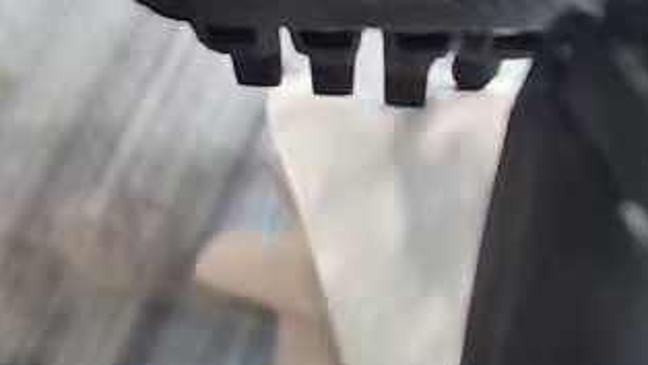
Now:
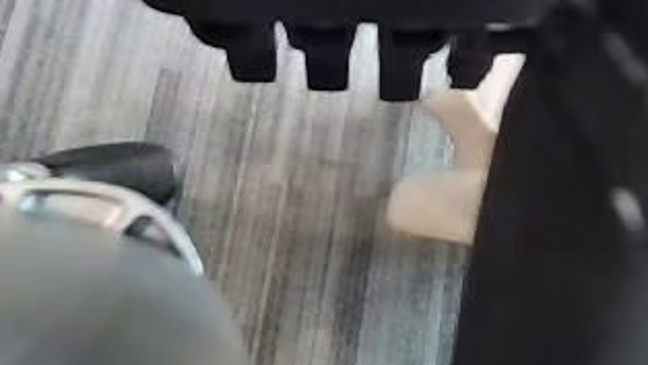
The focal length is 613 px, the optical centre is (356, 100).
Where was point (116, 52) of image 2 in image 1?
out of view
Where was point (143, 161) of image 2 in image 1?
out of view
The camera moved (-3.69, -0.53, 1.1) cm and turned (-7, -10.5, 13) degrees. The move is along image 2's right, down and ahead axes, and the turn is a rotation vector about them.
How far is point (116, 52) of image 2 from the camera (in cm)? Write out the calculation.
In image 1: out of view, so can't triangulate
Depth by eye ≈ 56.8 cm
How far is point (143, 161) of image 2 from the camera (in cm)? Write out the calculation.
In image 1: out of view, so can't triangulate
Depth by eye ≈ 52.2 cm
